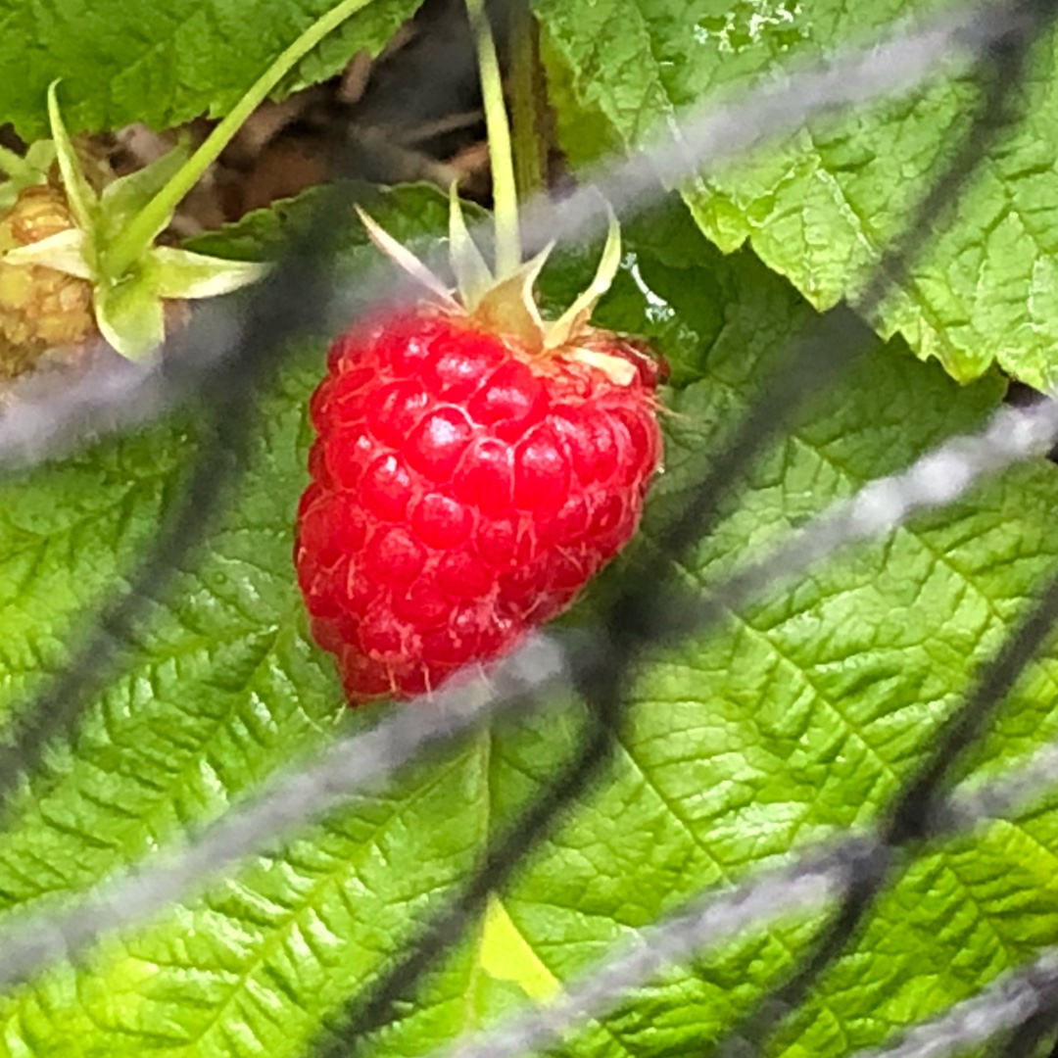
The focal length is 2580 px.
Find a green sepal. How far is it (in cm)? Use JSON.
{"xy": [71, 169], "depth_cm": 13.5}
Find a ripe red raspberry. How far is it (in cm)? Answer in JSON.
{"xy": [463, 491], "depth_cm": 13.4}
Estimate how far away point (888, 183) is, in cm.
13.9
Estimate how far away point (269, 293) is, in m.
0.152
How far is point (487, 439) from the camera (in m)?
0.133
